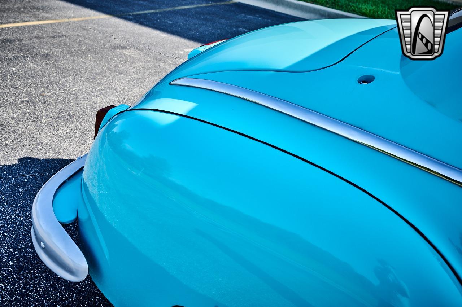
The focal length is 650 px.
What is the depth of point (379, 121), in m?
1.73
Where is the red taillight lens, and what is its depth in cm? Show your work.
Location: (101, 117)
Edges: (94, 136), (107, 105)
Size in pixels = √((107 - 94)² + (136 - 105)²) = 34 px
True size ≈ 12.0 cm
Distance = focal length · true size / size in pixels = 650 · 12.0 / 34 = 229.4 cm
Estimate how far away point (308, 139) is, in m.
1.72
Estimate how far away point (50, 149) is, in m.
3.10
